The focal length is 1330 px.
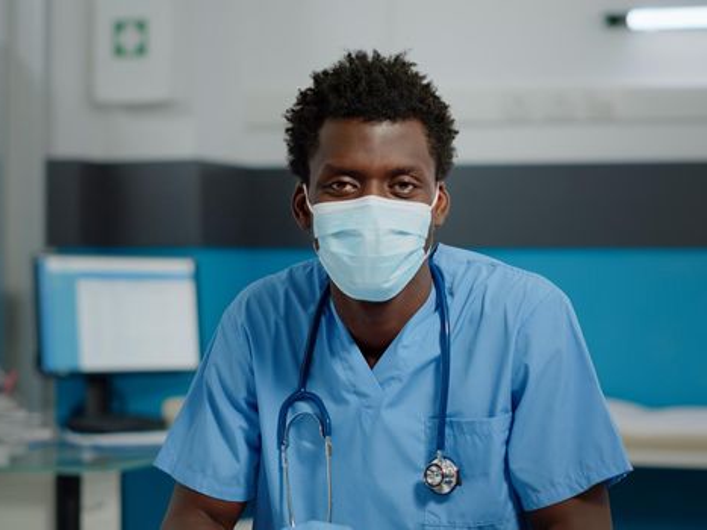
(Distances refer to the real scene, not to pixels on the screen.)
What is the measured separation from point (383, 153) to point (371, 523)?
0.41m

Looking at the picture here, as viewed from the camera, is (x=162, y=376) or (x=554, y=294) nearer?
(x=554, y=294)

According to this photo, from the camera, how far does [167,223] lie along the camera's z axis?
326cm

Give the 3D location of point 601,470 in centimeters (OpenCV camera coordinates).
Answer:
(27, 22, 145)

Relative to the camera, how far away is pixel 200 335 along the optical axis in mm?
3209

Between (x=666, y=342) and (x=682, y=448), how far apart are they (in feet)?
1.60

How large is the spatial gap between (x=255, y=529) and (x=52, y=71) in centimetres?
207

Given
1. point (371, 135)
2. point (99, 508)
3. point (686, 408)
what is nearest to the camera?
point (371, 135)

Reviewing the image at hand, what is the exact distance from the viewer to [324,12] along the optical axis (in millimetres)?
3332

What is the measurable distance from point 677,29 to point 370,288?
1917 millimetres

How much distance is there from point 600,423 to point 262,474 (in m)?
0.39

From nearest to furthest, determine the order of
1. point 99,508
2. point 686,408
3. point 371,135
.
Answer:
point 371,135 < point 99,508 < point 686,408

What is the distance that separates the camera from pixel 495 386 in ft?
4.92

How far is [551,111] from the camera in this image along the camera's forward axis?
10.4 feet

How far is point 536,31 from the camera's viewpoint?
10.6ft

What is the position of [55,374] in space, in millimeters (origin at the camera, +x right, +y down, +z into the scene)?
(-632, 232, 2813)

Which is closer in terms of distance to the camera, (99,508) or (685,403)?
(99,508)

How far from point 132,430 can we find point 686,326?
131cm

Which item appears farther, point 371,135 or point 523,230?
point 523,230

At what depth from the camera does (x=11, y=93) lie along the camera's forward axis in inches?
130

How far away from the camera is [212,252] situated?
3285 millimetres

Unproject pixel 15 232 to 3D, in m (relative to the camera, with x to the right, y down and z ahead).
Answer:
(-0.85, -0.08, 3.33)

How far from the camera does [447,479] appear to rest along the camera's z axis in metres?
1.44
